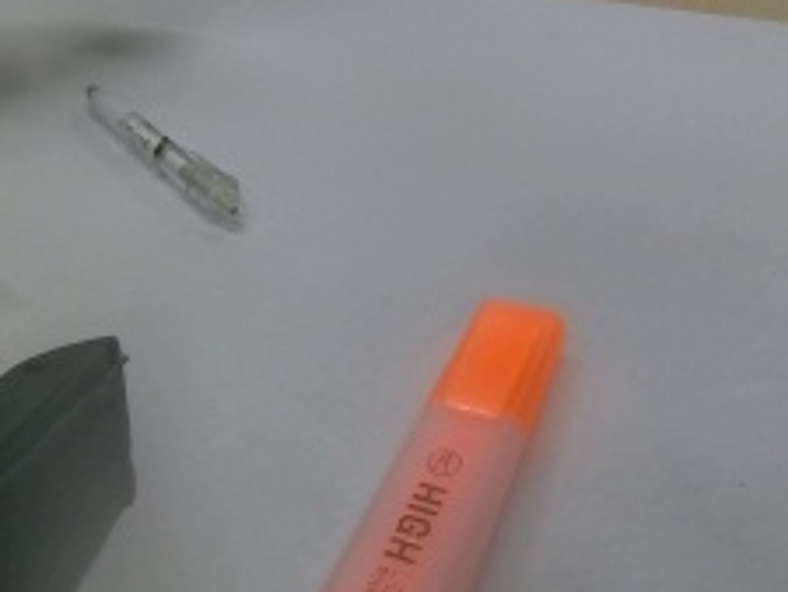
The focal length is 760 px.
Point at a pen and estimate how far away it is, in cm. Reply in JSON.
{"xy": [169, 155], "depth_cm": 28.3}
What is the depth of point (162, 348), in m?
0.212
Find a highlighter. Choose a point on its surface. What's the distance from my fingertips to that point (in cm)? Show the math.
Where the fingertips would meet: pixel (458, 362), depth ≈ 11.2 cm
Highlighter: pixel (429, 513), depth ≈ 14.6 cm
Forward = object depth − fingertip depth = 14.6 − 11.2 = 3.4 cm
Right of the fingertips ≈ -0.3 cm
Down from the fingertips ≈ 3.1 cm
Straight-line distance = √(forward² + right² + down²) = √(3.4² + (-0.3)² + 3.1²) = 4.6 cm
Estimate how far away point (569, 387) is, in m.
0.190
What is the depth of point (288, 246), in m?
0.247
